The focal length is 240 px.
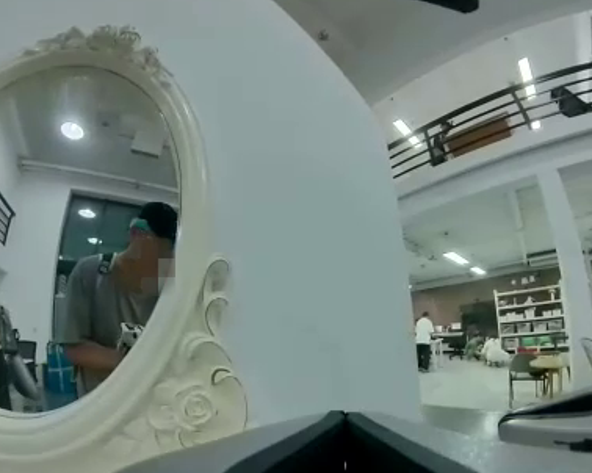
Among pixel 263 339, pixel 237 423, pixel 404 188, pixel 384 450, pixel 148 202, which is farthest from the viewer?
pixel 404 188

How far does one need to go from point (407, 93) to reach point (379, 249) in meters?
4.881

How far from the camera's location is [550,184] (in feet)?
5.504

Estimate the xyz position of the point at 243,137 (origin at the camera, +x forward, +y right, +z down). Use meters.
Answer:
(0.543, -0.120, -0.224)

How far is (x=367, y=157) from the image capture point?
945 mm

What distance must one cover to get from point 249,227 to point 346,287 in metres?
0.304

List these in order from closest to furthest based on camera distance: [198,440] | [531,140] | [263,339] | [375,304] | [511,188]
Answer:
[198,440] → [263,339] → [375,304] → [531,140] → [511,188]

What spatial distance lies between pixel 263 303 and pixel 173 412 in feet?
0.824

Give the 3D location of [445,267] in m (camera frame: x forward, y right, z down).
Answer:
(4.400, 3.179, 0.534)

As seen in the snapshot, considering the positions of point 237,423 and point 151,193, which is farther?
point 151,193

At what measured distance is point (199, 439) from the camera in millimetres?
260

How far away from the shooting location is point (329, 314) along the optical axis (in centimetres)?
54.8

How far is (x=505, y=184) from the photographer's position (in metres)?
2.139

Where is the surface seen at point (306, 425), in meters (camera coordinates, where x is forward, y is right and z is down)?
(0.077, 0.001, 0.076)

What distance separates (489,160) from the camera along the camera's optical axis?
225.1 centimetres

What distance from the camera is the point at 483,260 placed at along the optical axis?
14.340ft

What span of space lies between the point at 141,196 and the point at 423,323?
527.1 centimetres

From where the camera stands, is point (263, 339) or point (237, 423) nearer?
point (237, 423)

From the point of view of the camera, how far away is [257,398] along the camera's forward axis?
0.369 m

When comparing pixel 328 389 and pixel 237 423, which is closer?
pixel 237 423

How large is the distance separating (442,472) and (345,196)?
745 millimetres

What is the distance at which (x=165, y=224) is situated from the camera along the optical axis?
1.200 ft

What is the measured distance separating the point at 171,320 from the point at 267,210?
30.3cm
